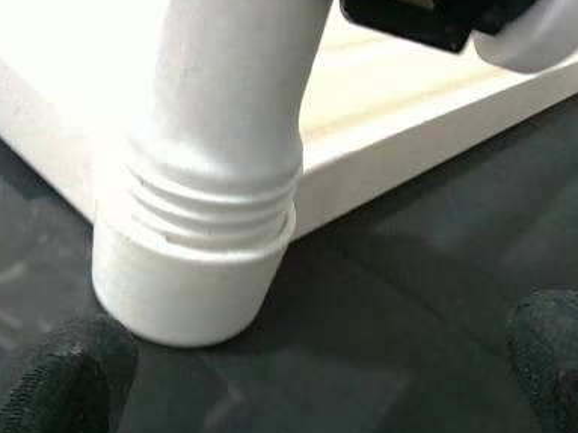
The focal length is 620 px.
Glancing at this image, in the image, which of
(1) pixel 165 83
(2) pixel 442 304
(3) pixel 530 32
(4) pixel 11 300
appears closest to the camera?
(3) pixel 530 32

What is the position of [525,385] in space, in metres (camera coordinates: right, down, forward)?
(0.037, 0.026, 0.093)

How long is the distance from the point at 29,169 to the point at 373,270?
5.16 inches

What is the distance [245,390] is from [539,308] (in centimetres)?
9.9

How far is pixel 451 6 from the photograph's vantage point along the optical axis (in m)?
0.108

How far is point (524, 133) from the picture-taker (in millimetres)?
397

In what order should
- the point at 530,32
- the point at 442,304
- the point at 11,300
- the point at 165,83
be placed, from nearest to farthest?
the point at 530,32, the point at 165,83, the point at 11,300, the point at 442,304

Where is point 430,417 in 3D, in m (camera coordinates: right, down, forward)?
(0.043, 0.060, 0.180)

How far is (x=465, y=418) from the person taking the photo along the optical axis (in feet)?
0.601

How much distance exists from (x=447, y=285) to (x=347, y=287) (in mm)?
45

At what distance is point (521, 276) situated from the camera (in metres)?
0.261

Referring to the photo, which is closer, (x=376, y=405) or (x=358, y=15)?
(x=358, y=15)

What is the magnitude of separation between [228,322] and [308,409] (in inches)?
1.32

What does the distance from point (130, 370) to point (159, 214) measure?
5.8 centimetres

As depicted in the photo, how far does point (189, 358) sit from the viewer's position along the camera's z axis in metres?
0.173

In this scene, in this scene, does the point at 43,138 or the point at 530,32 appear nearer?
the point at 530,32

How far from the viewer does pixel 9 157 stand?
0.735 feet

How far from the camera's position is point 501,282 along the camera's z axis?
0.252 m

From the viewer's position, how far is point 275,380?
0.175 metres

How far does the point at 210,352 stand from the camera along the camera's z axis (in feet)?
0.580

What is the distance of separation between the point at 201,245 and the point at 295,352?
0.053m

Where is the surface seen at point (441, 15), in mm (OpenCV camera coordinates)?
(27, -35, 110)
